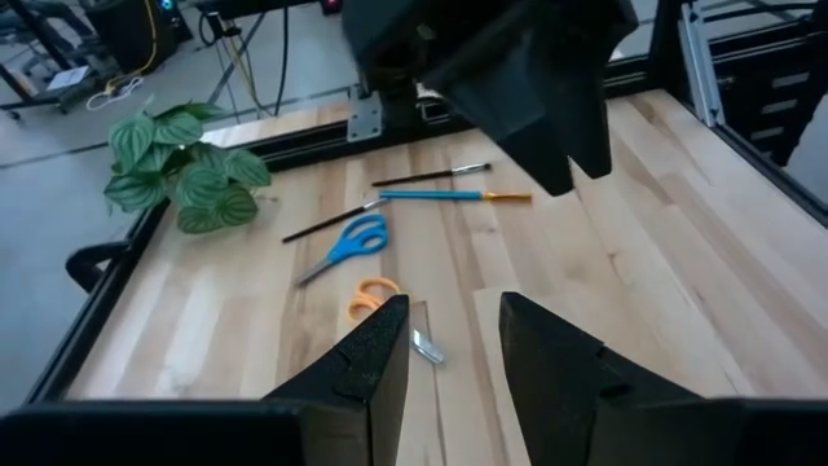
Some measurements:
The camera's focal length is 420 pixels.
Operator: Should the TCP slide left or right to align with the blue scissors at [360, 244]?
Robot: Left.
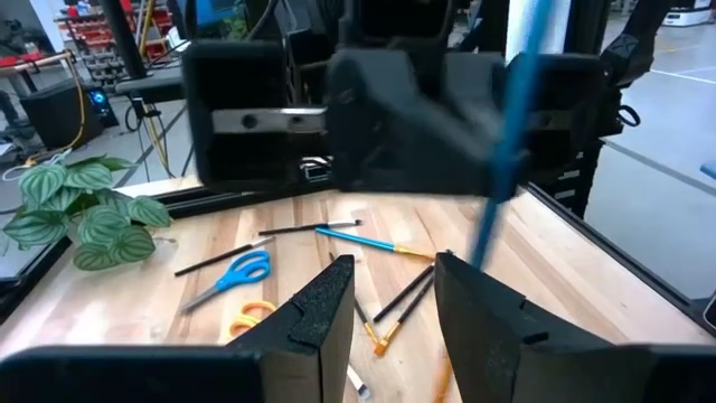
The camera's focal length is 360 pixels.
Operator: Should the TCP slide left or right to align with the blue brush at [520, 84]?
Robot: Right.
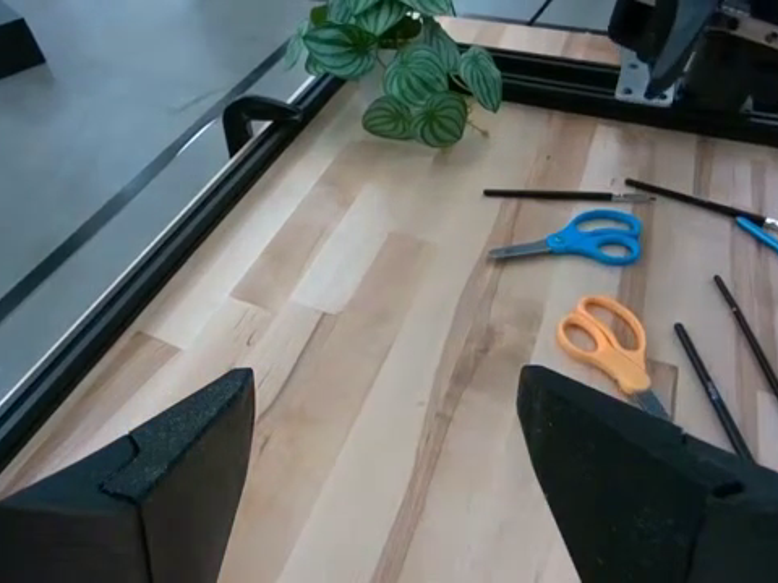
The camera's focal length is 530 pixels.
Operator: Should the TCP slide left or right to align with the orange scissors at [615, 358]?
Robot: Right.
